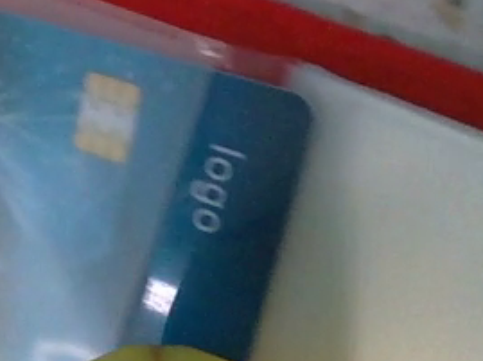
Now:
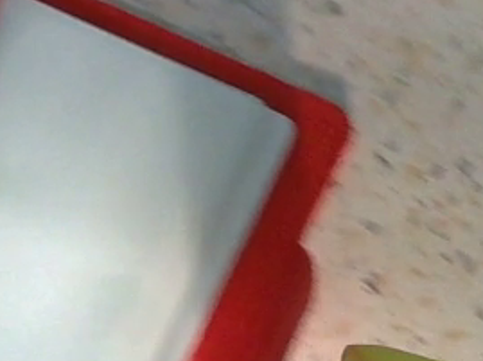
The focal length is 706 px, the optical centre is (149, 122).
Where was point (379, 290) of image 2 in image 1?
out of view
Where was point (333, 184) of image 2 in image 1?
out of view
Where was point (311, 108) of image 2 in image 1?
out of view
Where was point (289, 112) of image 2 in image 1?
out of view
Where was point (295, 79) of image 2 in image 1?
out of view
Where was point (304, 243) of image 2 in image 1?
out of view
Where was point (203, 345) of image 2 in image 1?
out of view
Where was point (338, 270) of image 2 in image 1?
out of view
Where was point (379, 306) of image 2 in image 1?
out of view
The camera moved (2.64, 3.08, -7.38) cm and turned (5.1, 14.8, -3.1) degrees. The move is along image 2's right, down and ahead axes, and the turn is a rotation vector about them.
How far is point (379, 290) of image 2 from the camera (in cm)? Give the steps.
Match in image 1: out of view, so can't triangulate
Depth ≈ 14.3 cm
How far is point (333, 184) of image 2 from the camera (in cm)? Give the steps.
Match in image 1: out of view, so can't triangulate
Depth ≈ 14.6 cm
